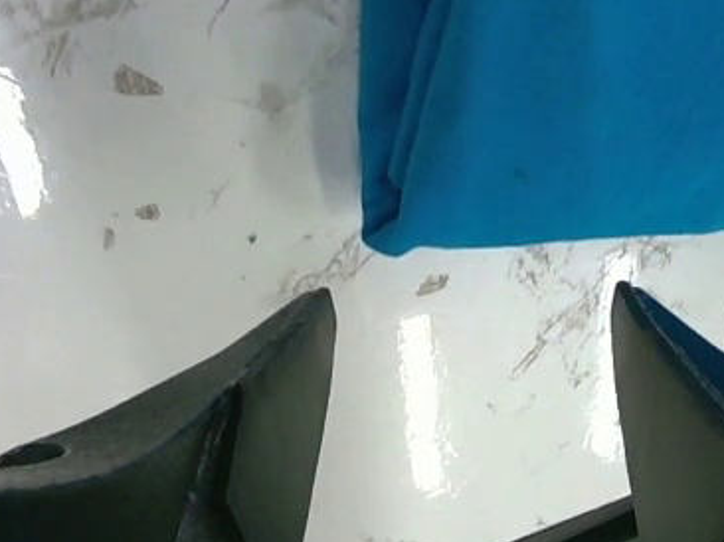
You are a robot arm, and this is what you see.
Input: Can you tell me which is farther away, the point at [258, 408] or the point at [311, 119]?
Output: the point at [311, 119]
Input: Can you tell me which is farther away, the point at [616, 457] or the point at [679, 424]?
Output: the point at [616, 457]
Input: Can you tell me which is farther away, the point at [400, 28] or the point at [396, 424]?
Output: the point at [396, 424]
